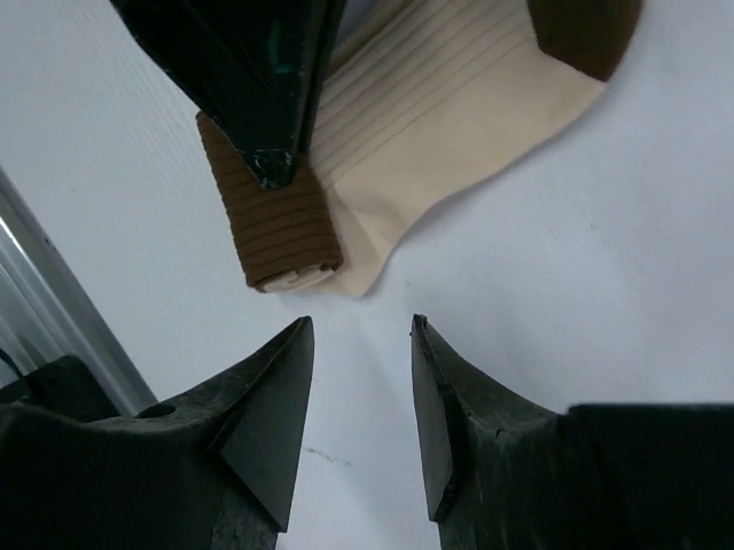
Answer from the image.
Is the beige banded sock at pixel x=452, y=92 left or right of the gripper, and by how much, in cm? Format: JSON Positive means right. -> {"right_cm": 3.8}
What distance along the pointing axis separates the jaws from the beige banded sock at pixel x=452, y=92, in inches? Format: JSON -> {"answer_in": 4.1}
